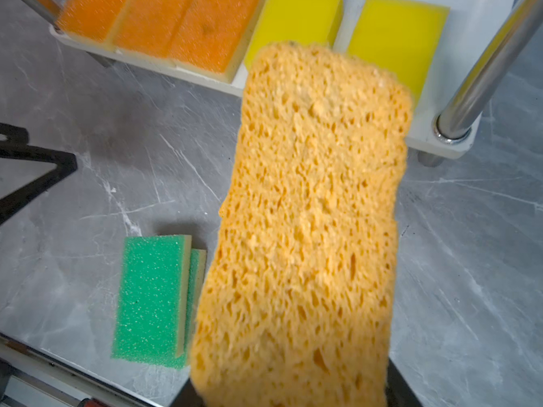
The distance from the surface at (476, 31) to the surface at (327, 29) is 13.6 centimetres.
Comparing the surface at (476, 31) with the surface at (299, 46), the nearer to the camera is the surface at (299, 46).
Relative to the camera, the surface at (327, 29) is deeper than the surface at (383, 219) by 16.4 centimetres.
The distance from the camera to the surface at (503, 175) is 25.6 centimetres.
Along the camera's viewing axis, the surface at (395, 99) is 8.2 centimetres out.
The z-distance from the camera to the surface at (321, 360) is 7.0 centimetres.
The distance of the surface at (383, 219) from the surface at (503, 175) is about 27.7 centimetres.
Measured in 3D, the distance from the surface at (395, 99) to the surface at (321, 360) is 7.5 centimetres.
